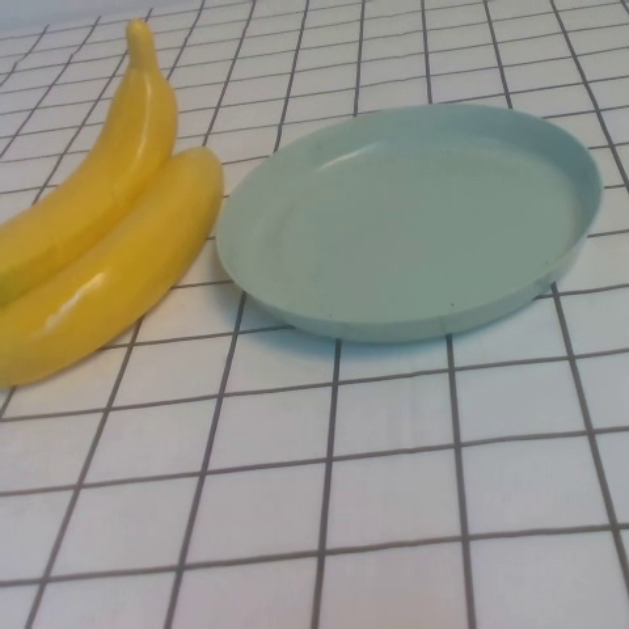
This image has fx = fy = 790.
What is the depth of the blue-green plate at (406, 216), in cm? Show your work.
Physical span ≈ 18.5 cm
Edges: (219, 255), (602, 192)
Apparent span = √((602 − 219)² + (255 − 192)²) = 388 px
Depth = focal length × physical span / apparent span = 790 × 18.5 / 388 = 37.7 cm
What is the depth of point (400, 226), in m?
0.403
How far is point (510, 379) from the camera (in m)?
0.315
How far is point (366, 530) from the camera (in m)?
0.270
